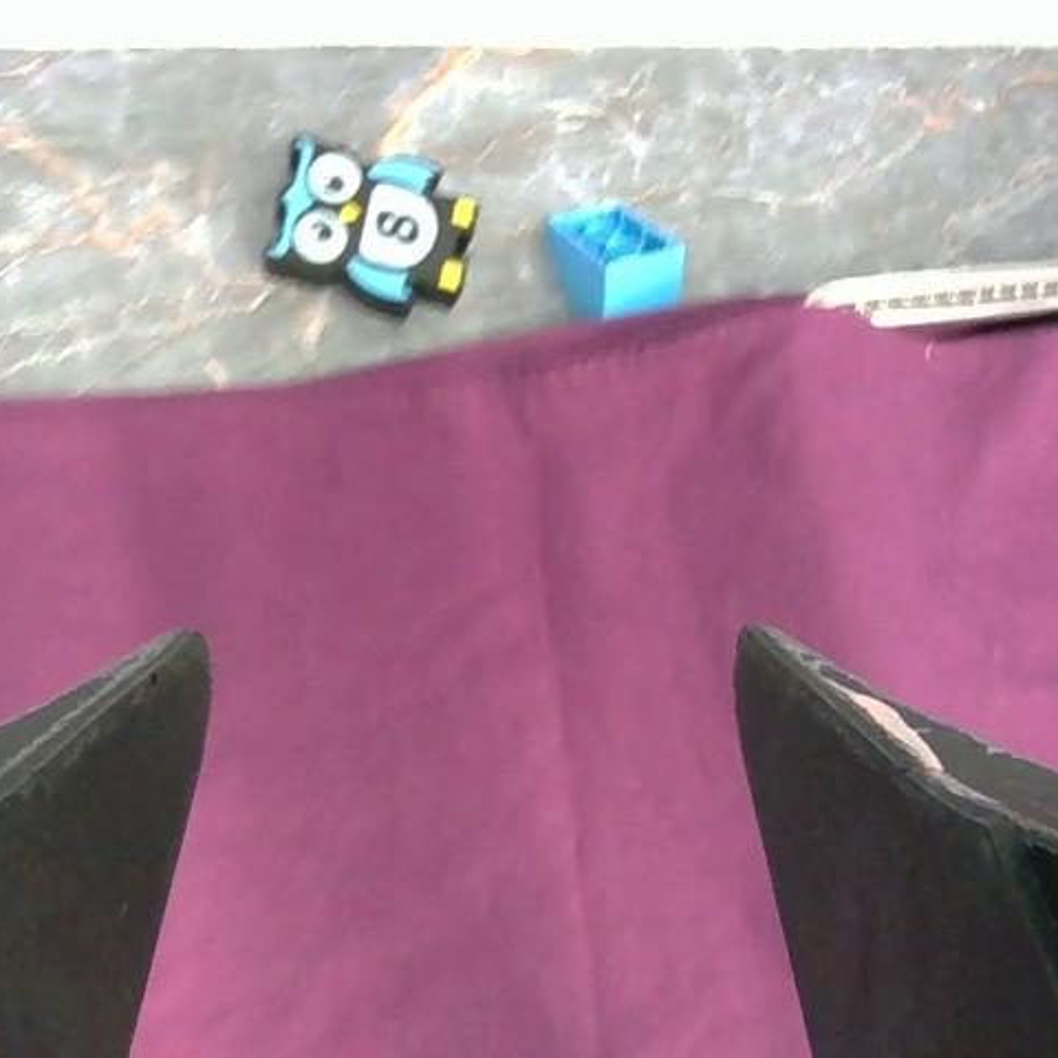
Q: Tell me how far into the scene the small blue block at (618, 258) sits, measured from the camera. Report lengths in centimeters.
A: roughly 34.2 cm
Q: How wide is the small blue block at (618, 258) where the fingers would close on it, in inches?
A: roughly 1.9 in
